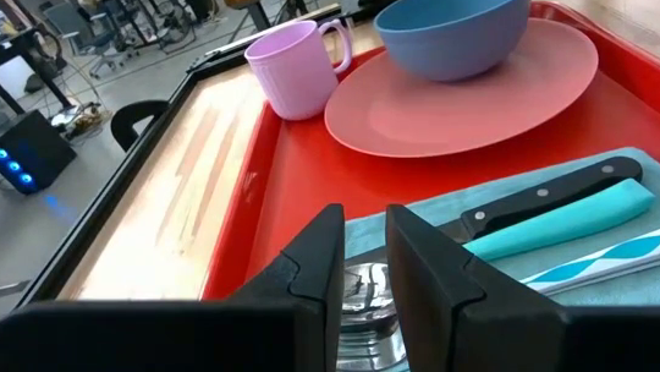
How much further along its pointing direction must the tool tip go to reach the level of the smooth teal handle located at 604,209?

10.2 centimetres or so.

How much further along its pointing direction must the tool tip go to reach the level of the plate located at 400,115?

28.4 centimetres or so.

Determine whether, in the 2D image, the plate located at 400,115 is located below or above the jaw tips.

In the 2D image, the plate located at 400,115 is above the jaw tips.

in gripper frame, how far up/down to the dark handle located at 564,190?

In the gripper frame, the vertical correction needed to align with the dark handle located at 564,190 is 4.7 centimetres down.

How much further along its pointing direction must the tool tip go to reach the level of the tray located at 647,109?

18.2 centimetres or so.

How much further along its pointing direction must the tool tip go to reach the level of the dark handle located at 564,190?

12.4 centimetres or so.

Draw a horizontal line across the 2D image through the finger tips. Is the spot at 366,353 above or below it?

The spot at 366,353 appears below the finger tips in the 2D image.

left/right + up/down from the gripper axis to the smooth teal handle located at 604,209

The sideways and vertical offset from the gripper's axis to the smooth teal handle located at 604,209 is 14.3 centimetres to the right and 4.9 centimetres down.

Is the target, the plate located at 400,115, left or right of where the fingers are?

right

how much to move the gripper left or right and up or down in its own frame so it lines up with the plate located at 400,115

Aligning the claw with the plate located at 400,115 in gripper coordinates takes 5.4 centimetres to the right and 4.0 centimetres down.

